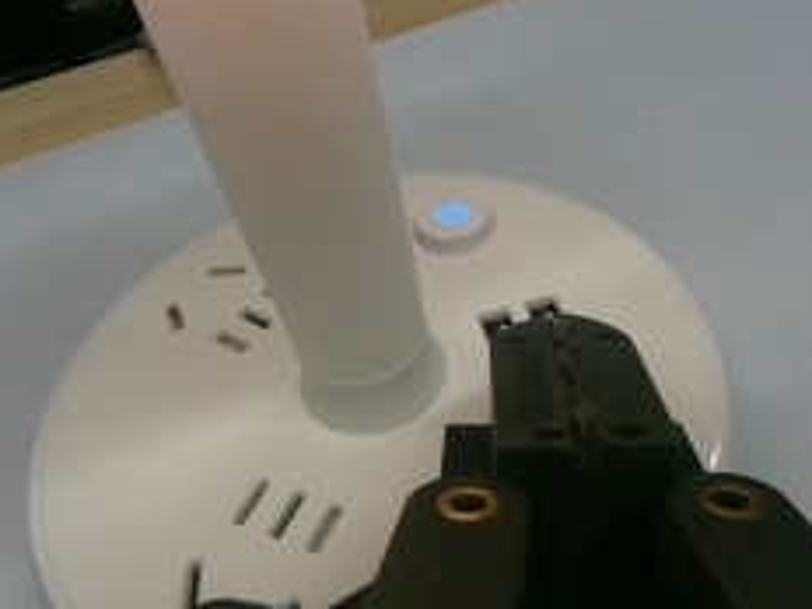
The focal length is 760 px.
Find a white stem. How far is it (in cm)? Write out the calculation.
Position in the image: (281, 162)
Edge pixels: (215, 174), (381, 98)
Span in pixels = √((381 − 215)² + (174 − 98)²) = 183 px
Actual span ≈ 2.1 cm
Depth = focal length × actual span / span in pixels = 760 × 2.1 / 183 = 8.7 cm
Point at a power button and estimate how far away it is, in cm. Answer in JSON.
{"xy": [453, 215], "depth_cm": 14.8}
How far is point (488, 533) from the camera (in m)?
0.067
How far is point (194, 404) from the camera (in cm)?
12.6
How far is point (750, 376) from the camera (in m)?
0.157
